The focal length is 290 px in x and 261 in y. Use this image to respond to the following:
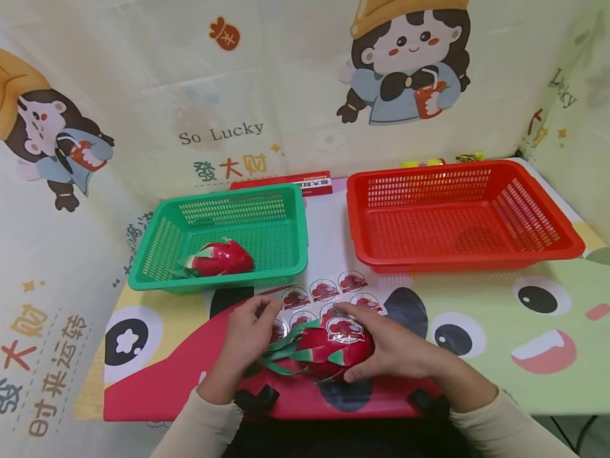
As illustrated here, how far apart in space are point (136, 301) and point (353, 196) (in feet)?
1.748

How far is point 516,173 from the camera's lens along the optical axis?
60.8cm

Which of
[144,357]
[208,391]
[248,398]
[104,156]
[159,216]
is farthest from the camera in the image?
[104,156]

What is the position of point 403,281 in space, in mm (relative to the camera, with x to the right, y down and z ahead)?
(190, 113, 589)

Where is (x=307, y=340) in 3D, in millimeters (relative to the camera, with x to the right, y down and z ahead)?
(2, 193, 461)

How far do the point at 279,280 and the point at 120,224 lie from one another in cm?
55.3

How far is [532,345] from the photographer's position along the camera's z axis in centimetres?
48.6

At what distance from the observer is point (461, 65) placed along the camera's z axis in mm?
632

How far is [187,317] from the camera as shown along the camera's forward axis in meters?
0.584

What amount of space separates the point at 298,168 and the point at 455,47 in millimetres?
436

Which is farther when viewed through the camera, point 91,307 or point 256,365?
point 91,307

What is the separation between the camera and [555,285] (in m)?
0.545

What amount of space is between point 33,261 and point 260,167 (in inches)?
21.80

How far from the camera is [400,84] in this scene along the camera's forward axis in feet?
2.128

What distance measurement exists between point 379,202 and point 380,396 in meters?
0.442

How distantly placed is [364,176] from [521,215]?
308 millimetres

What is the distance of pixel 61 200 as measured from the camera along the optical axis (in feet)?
1.945

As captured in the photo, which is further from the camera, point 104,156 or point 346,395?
point 104,156

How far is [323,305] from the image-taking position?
1.871 ft

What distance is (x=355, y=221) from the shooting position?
1.866 feet

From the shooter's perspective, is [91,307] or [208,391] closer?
[208,391]

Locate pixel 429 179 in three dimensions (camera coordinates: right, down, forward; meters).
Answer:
(0.276, -0.123, 0.673)

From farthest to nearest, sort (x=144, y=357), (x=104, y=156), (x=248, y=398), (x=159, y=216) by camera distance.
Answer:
(x=104, y=156) → (x=159, y=216) → (x=144, y=357) → (x=248, y=398)
